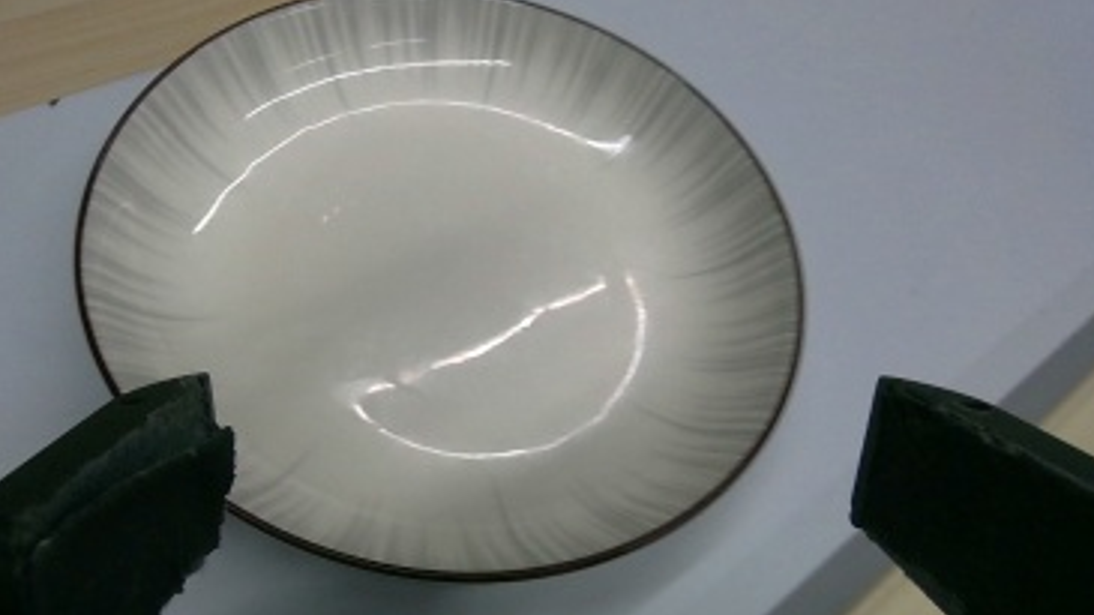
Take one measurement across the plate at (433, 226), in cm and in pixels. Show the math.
True size ≈ 17.6 cm
Opposite edges: (79, 286), (798, 286)
Size in the image = 798 - 79 = 719 px
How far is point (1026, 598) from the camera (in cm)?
6.8
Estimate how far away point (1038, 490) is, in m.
0.066
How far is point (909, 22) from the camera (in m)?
0.308
